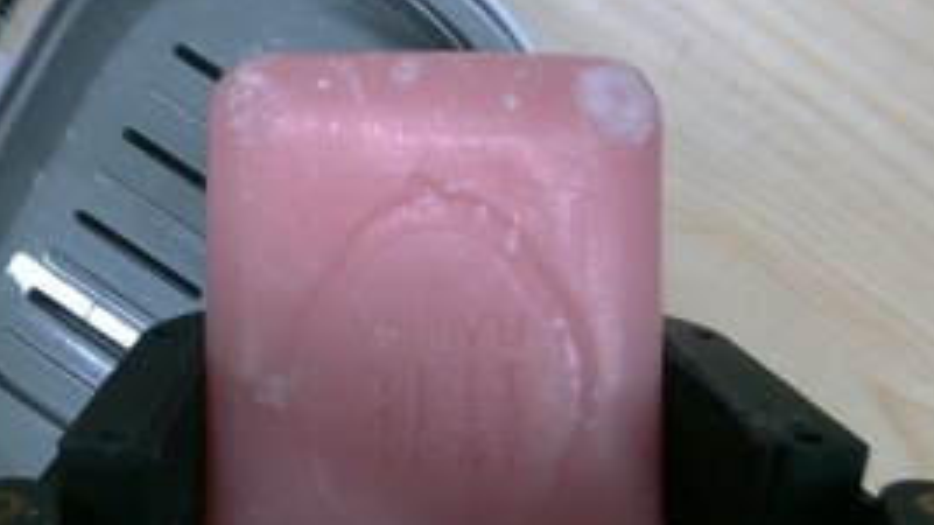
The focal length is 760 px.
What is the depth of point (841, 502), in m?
0.069
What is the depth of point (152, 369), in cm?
8.3
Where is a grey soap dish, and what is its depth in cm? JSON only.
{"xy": [12, 204], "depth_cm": 12.9}
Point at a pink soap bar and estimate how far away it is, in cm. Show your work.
Location: (435, 190)
Opposite edges: (211, 386), (659, 386)
Size in pixels = 659 - 211 = 448 px
Real size: about 4.8 cm
Distance from the camera = focal length * real size / size in pixels = 760 * 4.8 / 448 = 8.1 cm
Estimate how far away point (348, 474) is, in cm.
8.0
